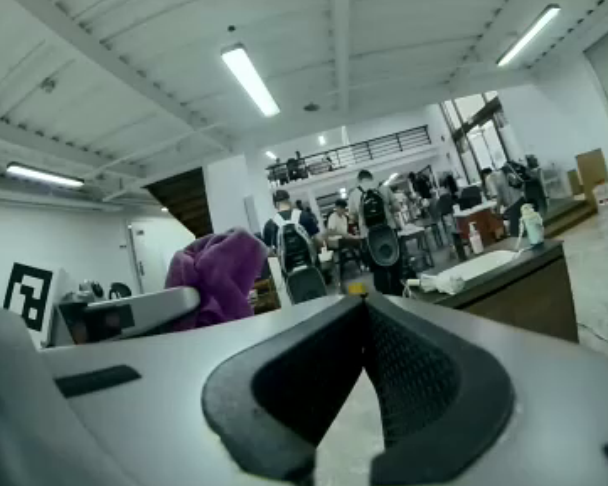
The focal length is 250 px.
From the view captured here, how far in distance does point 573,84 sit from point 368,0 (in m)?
3.916

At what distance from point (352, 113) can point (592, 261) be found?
365.3 centimetres

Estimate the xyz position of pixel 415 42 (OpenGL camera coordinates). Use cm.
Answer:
(116.5, 219.3, -205.9)

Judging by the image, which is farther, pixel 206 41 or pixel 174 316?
pixel 206 41

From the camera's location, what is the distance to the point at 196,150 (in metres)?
3.894

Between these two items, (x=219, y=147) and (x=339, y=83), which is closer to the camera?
(x=339, y=83)

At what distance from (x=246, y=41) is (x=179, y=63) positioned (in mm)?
663

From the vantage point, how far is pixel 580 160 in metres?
2.528

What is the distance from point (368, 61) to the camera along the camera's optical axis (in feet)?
7.747

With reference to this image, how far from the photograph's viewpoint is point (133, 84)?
1.872 metres

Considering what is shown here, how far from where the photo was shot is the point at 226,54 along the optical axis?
61.28 inches

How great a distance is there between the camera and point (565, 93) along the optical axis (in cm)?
233.9

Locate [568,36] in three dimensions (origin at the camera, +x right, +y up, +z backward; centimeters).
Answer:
(399.2, 297.0, -169.2)

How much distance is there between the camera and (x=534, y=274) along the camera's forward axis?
3.101 feet

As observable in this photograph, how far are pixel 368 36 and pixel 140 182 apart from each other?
4.292 meters

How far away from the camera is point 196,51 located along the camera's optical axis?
1809 millimetres

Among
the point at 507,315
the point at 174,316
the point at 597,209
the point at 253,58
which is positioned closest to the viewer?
the point at 174,316

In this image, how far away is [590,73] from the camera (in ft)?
5.651

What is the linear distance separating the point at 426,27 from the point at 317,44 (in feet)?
3.975

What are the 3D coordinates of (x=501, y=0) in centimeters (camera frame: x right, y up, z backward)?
(191.5, 237.6, -129.7)

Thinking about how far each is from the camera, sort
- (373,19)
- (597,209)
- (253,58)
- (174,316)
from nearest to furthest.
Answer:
(174,316) → (373,19) → (253,58) → (597,209)

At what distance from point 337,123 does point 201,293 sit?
3844 mm

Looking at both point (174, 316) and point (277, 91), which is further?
point (277, 91)
